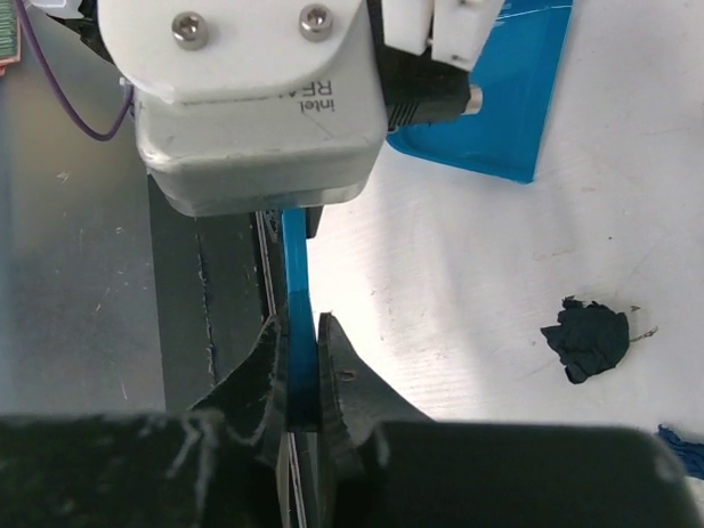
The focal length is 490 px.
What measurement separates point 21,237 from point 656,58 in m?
0.706

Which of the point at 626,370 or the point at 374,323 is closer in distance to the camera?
the point at 626,370

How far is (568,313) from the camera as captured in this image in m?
0.297

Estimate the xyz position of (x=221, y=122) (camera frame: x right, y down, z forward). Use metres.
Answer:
(-0.020, -0.022, 0.073)

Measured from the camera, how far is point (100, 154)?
21.94 inches

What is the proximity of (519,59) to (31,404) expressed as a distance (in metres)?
0.632

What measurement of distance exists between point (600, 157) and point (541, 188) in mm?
38

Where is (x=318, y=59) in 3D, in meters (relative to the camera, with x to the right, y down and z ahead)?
(-0.005, -0.031, 0.073)

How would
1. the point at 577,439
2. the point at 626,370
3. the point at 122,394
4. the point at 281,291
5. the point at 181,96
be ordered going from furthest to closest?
the point at 122,394 > the point at 281,291 > the point at 626,370 > the point at 181,96 > the point at 577,439

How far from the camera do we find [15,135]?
65.6 cm

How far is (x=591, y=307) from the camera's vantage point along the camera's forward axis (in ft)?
0.979

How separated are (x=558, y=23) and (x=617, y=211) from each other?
135 mm

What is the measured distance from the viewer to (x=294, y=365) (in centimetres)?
9.8

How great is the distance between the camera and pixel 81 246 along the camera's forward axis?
554mm

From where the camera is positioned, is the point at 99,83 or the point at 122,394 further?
the point at 99,83

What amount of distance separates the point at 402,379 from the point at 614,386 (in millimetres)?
134

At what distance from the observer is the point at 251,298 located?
436 millimetres

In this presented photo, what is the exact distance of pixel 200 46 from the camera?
0.072 m

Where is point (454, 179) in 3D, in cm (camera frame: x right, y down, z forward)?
(7.3, -6.1, 36.3)

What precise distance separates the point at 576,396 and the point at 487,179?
15.3cm

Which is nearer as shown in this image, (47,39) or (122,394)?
(122,394)

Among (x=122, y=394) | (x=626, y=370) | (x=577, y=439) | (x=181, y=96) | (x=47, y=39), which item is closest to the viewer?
(x=577, y=439)

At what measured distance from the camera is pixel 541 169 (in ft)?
1.108
